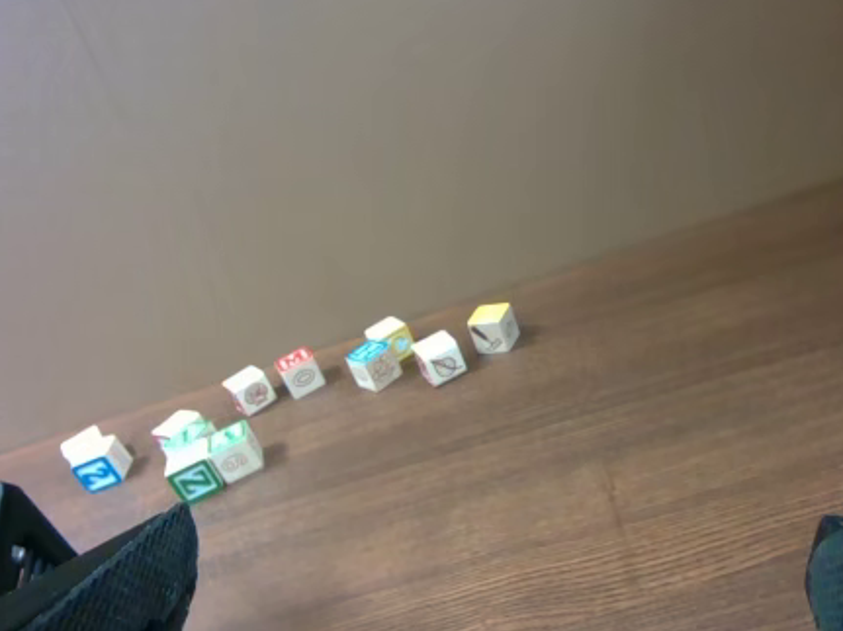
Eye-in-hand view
### Sideways distance, fingertips to the pale wooden cube at x=441, y=362 (centimetres)?
5.1 left

### How far forward until the jaws are level with the pale wooden cube at x=441, y=362 (centimetres)? Number only.
37.1

